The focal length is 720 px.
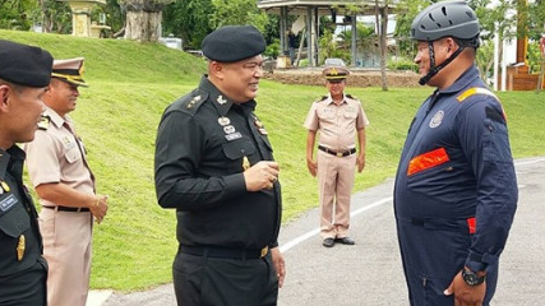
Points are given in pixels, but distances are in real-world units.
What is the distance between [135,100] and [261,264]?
13.3 metres

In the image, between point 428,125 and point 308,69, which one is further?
point 308,69

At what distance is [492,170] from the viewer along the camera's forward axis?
3.34 m

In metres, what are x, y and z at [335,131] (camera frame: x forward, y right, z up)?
(9.12, 0.80, 0.27)

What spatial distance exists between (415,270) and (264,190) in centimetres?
91

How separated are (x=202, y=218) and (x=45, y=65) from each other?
51.8 inches

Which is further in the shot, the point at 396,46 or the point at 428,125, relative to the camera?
the point at 396,46

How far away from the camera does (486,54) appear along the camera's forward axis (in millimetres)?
63326

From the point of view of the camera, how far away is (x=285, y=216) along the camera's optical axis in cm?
1121

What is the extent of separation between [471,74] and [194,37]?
50297 mm

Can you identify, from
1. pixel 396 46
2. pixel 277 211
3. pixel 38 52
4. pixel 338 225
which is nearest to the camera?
pixel 38 52

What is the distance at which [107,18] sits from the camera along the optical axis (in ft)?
198

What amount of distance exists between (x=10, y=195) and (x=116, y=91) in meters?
14.6

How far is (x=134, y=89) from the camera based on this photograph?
17.8 m

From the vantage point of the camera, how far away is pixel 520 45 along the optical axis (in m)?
50.6

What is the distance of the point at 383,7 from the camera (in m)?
31.4

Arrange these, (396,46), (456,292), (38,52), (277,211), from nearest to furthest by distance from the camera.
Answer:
(38,52), (456,292), (277,211), (396,46)

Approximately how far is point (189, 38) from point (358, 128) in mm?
45889

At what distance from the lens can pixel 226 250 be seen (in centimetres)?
381

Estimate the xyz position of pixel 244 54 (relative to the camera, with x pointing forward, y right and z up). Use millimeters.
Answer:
(3884, -145, 527)

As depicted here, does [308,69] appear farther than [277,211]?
Yes

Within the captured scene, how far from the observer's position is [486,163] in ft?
11.0

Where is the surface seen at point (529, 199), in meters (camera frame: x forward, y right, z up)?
(12.42, 4.55, -0.83)
